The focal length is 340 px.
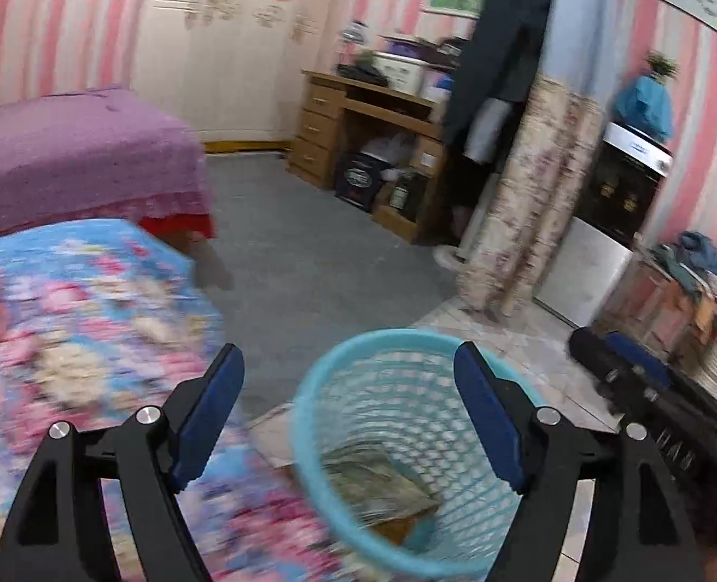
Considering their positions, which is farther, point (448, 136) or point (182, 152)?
point (448, 136)

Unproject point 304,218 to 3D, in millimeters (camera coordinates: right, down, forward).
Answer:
(-276, -367, 1683)

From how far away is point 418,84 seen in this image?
1722mm

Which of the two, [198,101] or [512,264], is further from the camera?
[198,101]

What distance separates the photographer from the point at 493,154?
4.111 feet

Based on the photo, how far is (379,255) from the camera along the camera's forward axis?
155.5cm

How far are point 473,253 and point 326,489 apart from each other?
1167mm

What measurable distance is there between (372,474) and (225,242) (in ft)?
3.827

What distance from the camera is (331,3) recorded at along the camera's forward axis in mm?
2049

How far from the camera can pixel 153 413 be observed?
70 millimetres

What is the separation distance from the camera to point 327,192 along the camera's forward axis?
2.085 metres

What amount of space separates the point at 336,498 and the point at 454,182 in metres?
1.673

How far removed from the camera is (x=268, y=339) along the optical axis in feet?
3.150

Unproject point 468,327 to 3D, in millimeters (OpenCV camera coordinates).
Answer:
(425, 146, 1258)

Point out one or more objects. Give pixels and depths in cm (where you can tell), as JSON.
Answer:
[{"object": "floral tablecloth", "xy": [74, 352], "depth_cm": 19.7}, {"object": "dark printed packet", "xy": [380, 477], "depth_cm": 39.5}, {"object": "light-blue mesh basket", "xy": [402, 423]}]

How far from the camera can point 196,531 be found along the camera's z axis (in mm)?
142

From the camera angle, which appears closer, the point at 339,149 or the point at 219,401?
the point at 219,401

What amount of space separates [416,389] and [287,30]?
8.911 ft
